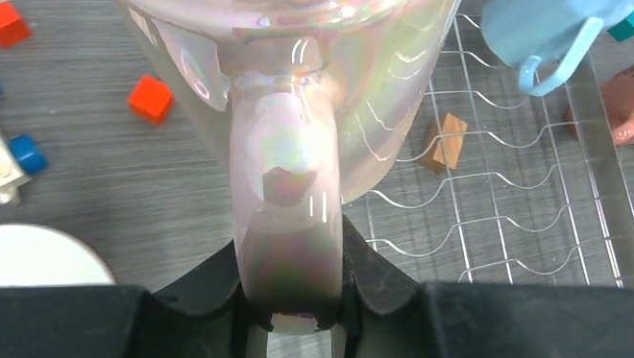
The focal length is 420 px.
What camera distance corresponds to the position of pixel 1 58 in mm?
300

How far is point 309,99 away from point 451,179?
14.16 inches

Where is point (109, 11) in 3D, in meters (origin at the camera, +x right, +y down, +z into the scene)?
(-0.171, -0.138, 0.332)

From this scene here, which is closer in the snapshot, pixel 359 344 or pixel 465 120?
pixel 359 344

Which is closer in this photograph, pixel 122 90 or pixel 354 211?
pixel 122 90

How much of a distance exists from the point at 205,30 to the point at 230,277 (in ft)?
0.164

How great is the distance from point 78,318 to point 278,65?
4.9 centimetres

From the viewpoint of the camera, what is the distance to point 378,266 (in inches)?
3.77

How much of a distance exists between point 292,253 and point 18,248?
0.695 feet

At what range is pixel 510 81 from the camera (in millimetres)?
457

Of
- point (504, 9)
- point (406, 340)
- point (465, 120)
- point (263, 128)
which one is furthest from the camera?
point (465, 120)

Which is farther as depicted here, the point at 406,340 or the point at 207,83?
the point at 207,83

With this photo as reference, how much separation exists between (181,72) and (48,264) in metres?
0.201

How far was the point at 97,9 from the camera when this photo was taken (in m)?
0.329

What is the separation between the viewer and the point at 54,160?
0.300 metres

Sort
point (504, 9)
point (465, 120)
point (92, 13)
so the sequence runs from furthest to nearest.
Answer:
point (465, 120), point (504, 9), point (92, 13)

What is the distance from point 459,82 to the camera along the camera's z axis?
0.432 m

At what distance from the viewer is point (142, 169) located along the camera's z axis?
0.319 m

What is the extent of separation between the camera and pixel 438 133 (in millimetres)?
389

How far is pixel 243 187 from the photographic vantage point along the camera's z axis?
0.072 meters

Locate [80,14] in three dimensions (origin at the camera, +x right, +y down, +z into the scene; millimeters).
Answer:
(-191, -132, 324)

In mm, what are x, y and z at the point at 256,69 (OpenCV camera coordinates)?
(-10, -18, 69)
